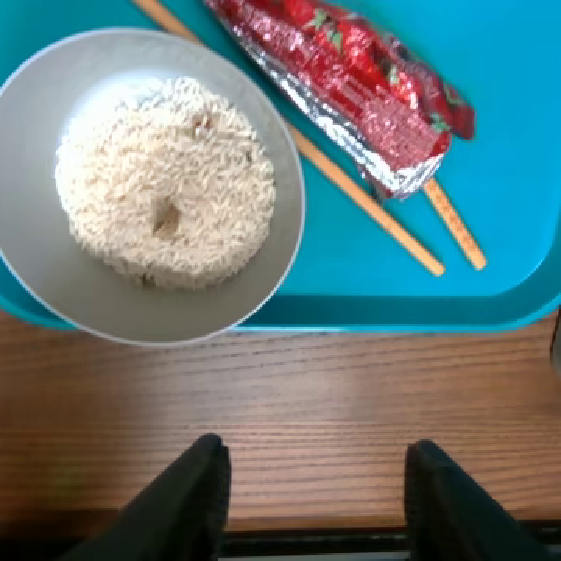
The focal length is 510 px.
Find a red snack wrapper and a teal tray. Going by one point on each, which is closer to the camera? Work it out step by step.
Red snack wrapper: at (371, 94), depth ≈ 20.2 cm
Teal tray: at (541, 56), depth ≈ 22.6 cm
Depths: 20.2 < 22.6
Closer to the camera: red snack wrapper
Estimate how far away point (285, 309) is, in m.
0.253
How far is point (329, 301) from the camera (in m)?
0.259
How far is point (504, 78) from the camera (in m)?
0.228
